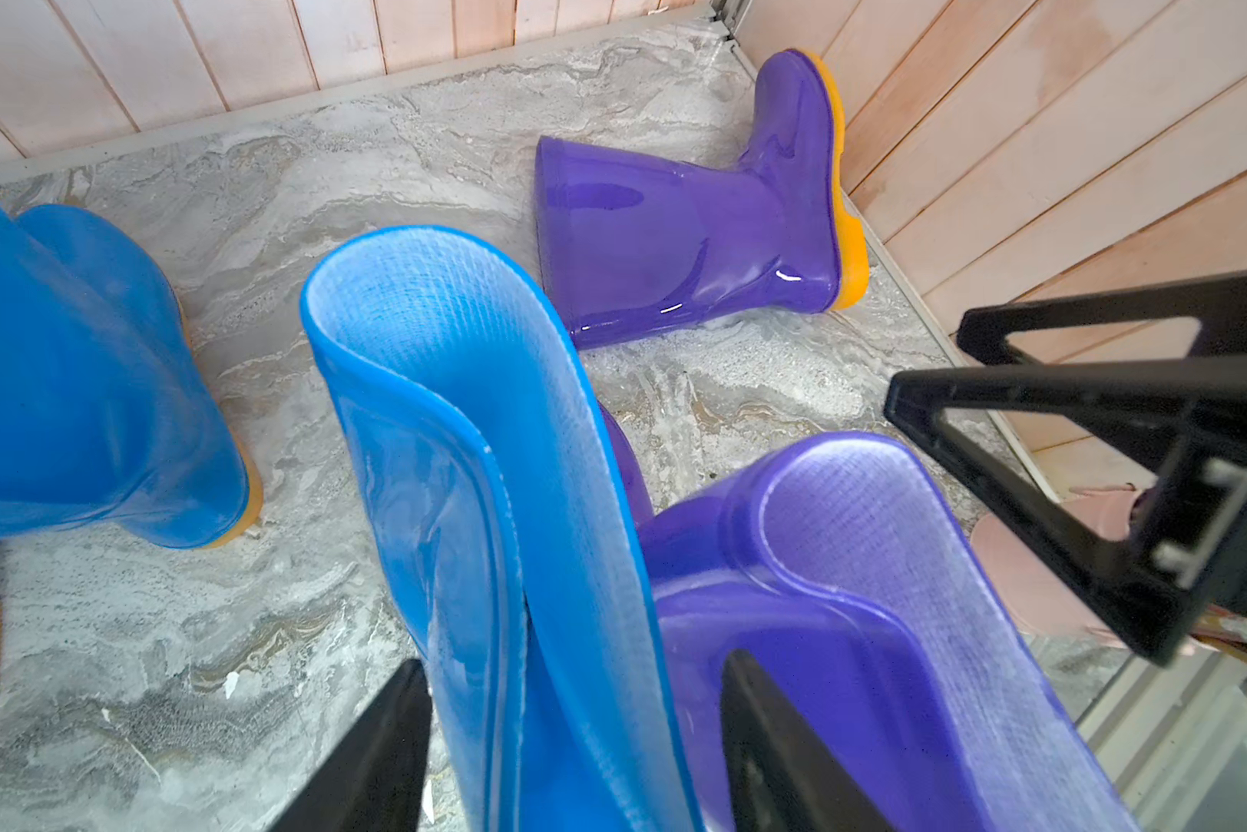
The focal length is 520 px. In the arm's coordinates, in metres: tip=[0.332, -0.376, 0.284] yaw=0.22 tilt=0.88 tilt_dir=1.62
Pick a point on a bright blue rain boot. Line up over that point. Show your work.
Bright blue rain boot: pixel (34, 407)
Spot straight below the gripper: (494, 629)
Gap right in the image ≈ -0.149 m
Gap up in the image ≈ 0.062 m
Image right, in the arm's axes = (cos(yaw), sin(yaw)) = (cos(0.22), sin(0.22)) = (0.976, 0.218)
Image up, in the arm's axes = (-sin(yaw), cos(yaw)) = (-0.218, 0.976)
Move = gap right × image right + gap up × image up = -0.149 × (0.976, 0.218) + 0.062 × (-0.218, 0.976) = (-0.159, 0.028) m
New position = tip + move = (0.332, -0.376) + (-0.159, 0.028) = (0.173, -0.348) m
Length of the move = √((-0.159)² + 0.028²) = 0.161 m
Lined up already (within 0.02 m)? 0.161 ≥ 0.02, so no
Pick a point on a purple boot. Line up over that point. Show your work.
Purple boot: pixel (674, 244)
Spot straight below the gripper: (494, 629)
Gap right in the image ≈ 0.122 m
Gap up in the image ≈ 0.263 m
Image right, in the arm's axes = (cos(yaw), sin(yaw)) = (cos(0.22), sin(0.22)) = (0.976, 0.218)
Image up, in the arm's axes = (-sin(yaw), cos(yaw)) = (-0.218, 0.976)
Move = gap right × image right + gap up × image up = 0.122 × (0.976, 0.218) + 0.263 × (-0.218, 0.976) = (0.062, 0.283) m
New position = tip + move = (0.332, -0.376) + (0.062, 0.283) = (0.394, -0.093) m
Length of the move = √(0.062² + 0.283²) = 0.290 m
Lined up already (within 0.02 m)? 0.290 ≥ 0.02, so no
